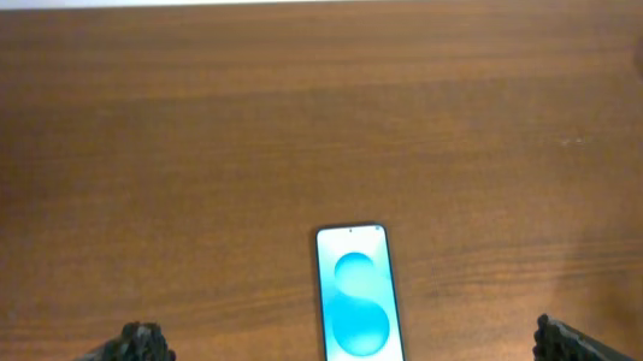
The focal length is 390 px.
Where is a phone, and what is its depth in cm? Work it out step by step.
Location: (360, 318)
Opposite edges: (322, 310), (395, 302)
Size in the image = sqrt((395 - 322)^2 + (310 - 302)^2) = 73 px
Actual size ≈ 7.5 cm
Depth = focal length * actual size / size in the image = 390 * 7.5 / 73 = 40.1 cm
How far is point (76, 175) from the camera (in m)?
0.426
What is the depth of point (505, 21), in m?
0.578
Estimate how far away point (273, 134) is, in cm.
46.8
